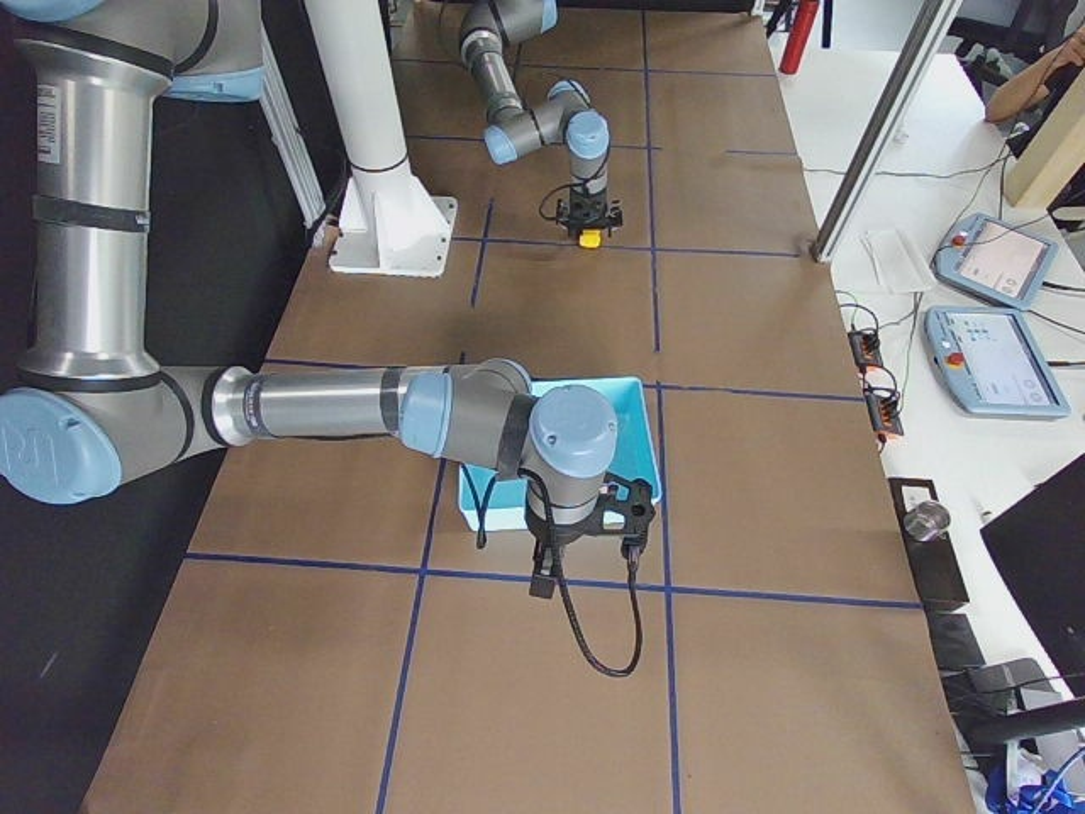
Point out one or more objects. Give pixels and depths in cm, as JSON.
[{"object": "aluminium frame post", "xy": [931, 26], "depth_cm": 101.7}, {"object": "silver metal cylinder weight", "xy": [928, 519], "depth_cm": 109.1}, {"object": "red fire extinguisher", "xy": [799, 31], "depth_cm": 201.4}, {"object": "white paper sheet", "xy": [897, 268], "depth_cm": 156.4}, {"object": "white pedestal column base", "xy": [389, 221], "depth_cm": 137.3}]
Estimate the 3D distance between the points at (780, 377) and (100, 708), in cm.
132.4
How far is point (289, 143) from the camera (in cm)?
128.1
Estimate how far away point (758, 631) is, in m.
0.97
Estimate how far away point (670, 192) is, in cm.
158.3
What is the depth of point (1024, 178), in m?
1.69
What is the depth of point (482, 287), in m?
1.40
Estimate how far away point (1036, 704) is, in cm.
97.9
